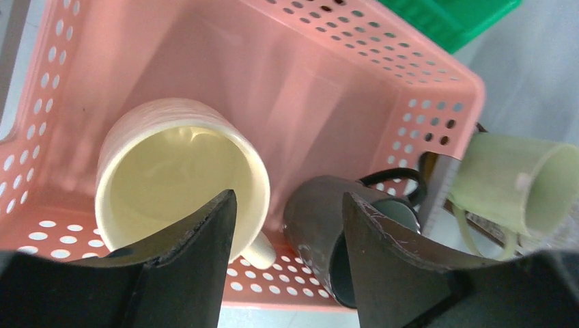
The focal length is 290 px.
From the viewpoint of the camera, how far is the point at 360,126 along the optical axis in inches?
11.52

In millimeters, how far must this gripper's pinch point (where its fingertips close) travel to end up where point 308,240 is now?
91

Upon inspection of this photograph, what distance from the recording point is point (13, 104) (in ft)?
0.45

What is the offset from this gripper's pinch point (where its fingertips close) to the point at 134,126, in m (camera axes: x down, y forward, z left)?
(-0.039, 0.003, 0.080)

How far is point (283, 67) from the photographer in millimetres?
247

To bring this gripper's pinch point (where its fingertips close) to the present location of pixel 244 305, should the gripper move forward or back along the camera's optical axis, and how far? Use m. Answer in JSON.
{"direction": "forward", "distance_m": 0.040}

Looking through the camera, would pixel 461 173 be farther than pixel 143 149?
Yes

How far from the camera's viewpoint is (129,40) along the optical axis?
19.9 cm

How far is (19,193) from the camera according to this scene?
0.17 m

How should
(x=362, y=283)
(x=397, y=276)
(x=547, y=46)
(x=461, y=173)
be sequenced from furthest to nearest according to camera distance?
(x=547, y=46)
(x=461, y=173)
(x=362, y=283)
(x=397, y=276)

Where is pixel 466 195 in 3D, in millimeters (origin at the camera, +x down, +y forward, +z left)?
(30, 285, -171)

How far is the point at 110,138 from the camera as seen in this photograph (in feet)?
0.59

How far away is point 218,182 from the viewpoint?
0.24 m

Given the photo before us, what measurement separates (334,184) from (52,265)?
22.9cm

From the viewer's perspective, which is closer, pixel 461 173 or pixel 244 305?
pixel 244 305

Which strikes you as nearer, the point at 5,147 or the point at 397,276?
the point at 397,276

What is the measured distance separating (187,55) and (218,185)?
0.339ft

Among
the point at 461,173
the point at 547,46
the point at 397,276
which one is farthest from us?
the point at 547,46

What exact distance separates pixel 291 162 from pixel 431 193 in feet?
0.41

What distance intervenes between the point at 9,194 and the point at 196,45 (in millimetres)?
146

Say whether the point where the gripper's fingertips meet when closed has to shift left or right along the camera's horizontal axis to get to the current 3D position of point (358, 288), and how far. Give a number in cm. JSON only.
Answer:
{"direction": "right", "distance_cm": 2.8}

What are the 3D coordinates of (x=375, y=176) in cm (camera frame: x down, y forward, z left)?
(1.2, 27.9, -7.9)

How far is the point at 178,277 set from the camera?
0.245 feet

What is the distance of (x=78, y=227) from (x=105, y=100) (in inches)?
3.45

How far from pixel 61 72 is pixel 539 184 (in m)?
0.41

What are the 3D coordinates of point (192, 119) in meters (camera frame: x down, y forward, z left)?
(-0.022, 0.147, 0.049)

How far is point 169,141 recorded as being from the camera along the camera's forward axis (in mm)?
224
